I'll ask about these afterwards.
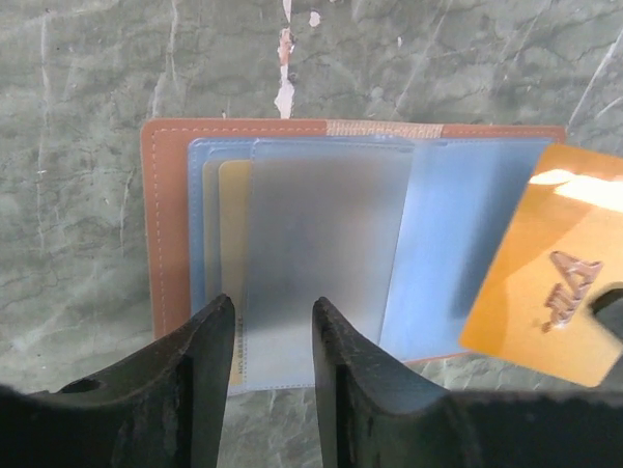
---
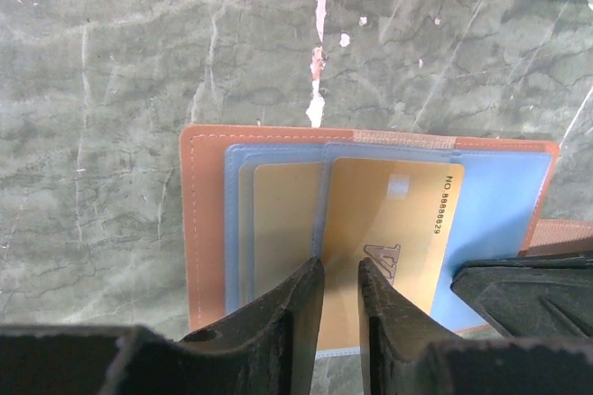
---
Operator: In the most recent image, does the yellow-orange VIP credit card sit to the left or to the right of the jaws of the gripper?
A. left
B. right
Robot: B
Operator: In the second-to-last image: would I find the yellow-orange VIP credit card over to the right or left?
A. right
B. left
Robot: A
